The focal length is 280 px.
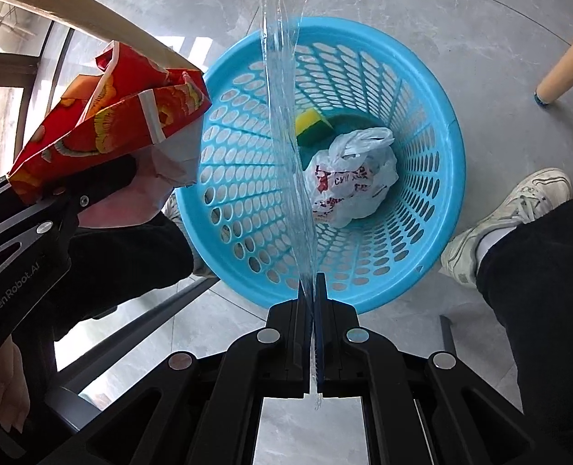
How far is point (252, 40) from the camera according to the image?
0.209m

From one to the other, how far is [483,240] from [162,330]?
0.784 meters

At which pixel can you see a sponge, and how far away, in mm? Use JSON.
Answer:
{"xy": [311, 126], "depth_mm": 382}

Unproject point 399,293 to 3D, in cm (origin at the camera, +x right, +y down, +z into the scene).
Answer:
(9.2, 5.2, 21.5)

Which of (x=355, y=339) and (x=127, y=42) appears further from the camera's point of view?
(x=127, y=42)

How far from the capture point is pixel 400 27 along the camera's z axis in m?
0.358

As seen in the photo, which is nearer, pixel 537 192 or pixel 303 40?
pixel 303 40

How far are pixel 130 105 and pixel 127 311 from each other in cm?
87.0

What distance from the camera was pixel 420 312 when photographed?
1.488ft

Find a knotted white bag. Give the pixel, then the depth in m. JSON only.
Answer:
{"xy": [352, 176], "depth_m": 0.353}

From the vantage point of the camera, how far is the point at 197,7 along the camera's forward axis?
0.480 meters

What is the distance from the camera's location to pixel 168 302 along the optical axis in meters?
0.421

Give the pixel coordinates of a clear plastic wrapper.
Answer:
[286, 76]

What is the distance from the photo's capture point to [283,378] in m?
0.072

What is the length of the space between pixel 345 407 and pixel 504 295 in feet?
1.578

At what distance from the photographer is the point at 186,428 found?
0.183ft

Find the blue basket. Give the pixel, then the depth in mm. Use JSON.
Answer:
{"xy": [438, 208], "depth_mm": 201}

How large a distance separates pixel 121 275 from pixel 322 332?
333 millimetres

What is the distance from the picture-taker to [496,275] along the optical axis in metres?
0.258

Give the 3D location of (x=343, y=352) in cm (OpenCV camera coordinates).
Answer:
(1.7, 3.7, 7.8)

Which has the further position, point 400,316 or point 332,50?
point 400,316
